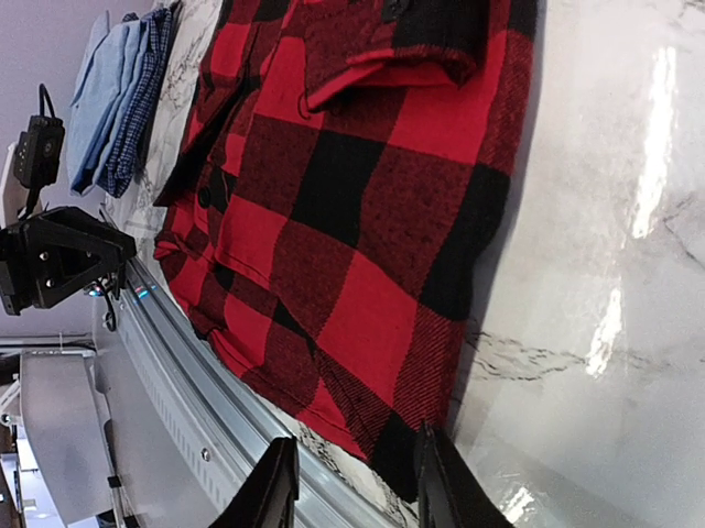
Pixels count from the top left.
Suppose a robot drags the button located at (204,195) a little to the left. Relative to the image, is that toward the centre or away from the centre?
a. toward the centre
b. away from the centre
b.
Would the button located at (204,195) survive a crop that discards everything to the right of the gripper?
a. no
b. yes
b.
Which side of the image, right or left, is nearer to the flannel shirt located at (123,160)?
a. left
b. right
a.
If the flannel shirt located at (123,160) swapped spots with whatever lies at the centre of the frame, would the centre item head right or left?
a. left
b. right
a.
